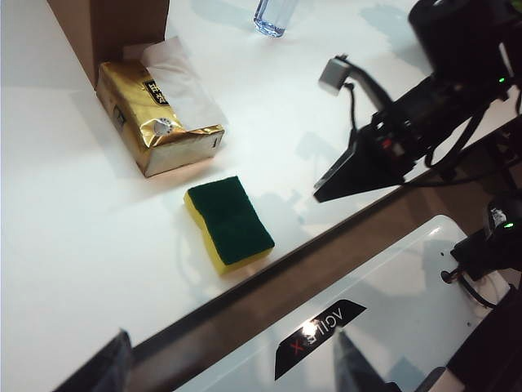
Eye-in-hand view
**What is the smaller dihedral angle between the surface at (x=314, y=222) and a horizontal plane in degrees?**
0 degrees.

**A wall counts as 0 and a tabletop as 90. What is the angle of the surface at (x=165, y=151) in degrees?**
6 degrees.

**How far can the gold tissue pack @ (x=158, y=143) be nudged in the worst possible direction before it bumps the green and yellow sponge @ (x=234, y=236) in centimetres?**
4.3 cm.

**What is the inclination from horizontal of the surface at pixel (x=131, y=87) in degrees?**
14 degrees.

